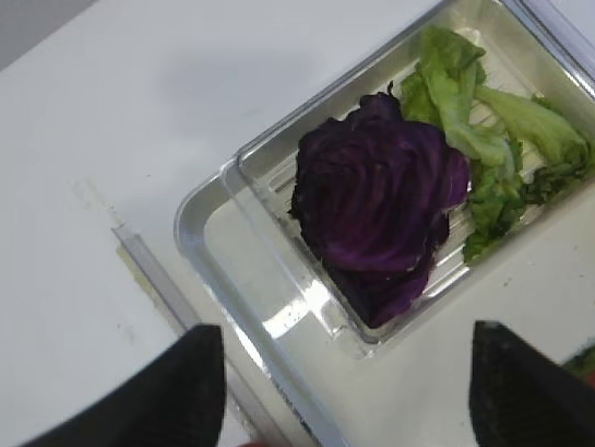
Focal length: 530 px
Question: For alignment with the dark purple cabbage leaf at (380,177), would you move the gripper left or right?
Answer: The dark purple cabbage leaf at (380,177)? right.

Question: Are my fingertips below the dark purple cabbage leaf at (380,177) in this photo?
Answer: Yes.

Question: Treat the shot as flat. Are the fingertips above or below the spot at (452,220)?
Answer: The fingertips appear below the spot at (452,220) in the shot.

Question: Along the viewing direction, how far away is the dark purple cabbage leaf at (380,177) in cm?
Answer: I'd estimate 29.6 cm.

